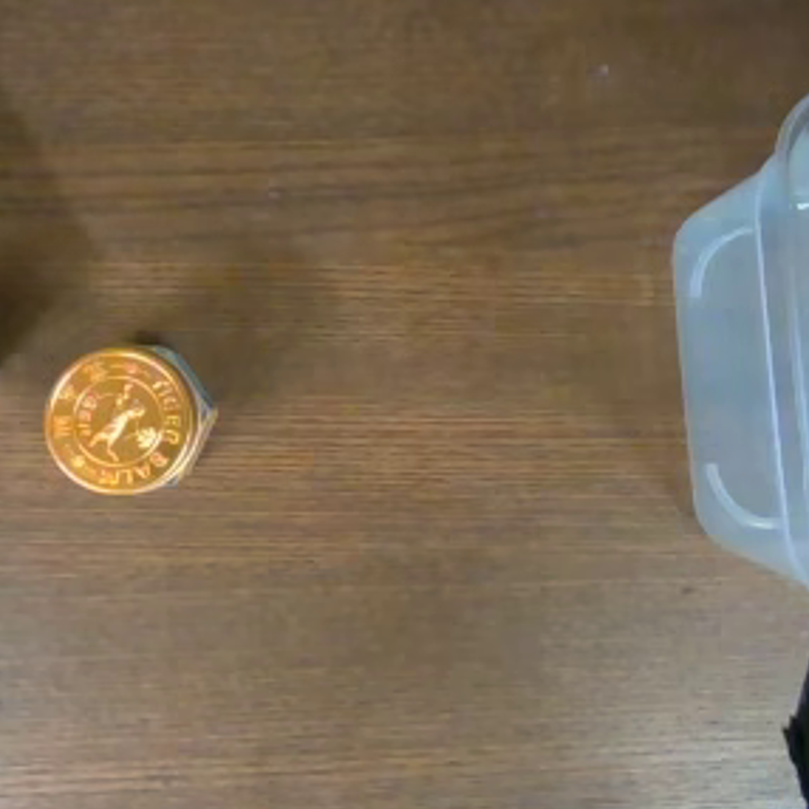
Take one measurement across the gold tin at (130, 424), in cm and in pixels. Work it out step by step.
Actual size ~ 3.8 cm
Edge pixels: (130, 346), (130, 493)
Size in the image = 493 - 346 = 147 px
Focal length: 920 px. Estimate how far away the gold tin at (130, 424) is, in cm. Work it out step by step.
Distance from the camera = focal length * actual size / size in the image = 920 * 3.8 / 147 = 23.8 cm
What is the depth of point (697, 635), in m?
0.298
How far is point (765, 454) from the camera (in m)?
0.244
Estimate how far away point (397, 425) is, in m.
0.295
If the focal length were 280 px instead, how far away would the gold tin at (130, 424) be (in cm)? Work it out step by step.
Distance from the camera = focal length * actual size / size in the image = 280 * 3.8 / 147 = 7.2 cm
